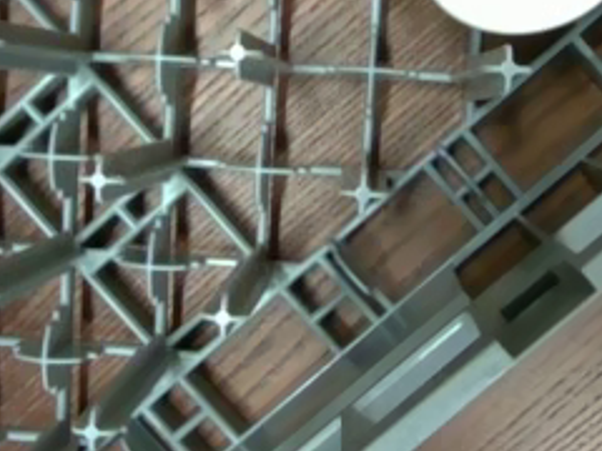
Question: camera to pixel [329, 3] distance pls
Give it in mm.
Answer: Estimated at 309 millimeters.

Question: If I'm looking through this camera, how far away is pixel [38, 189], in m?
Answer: About 0.325 meters.

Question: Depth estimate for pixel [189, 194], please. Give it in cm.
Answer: About 32.0 centimeters from the camera.

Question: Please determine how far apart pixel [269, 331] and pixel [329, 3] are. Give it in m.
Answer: Roughly 0.132 meters in a straight line.

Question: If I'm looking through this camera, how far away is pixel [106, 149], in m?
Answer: Maybe 0.323 meters.

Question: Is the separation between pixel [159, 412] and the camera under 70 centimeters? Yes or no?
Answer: yes

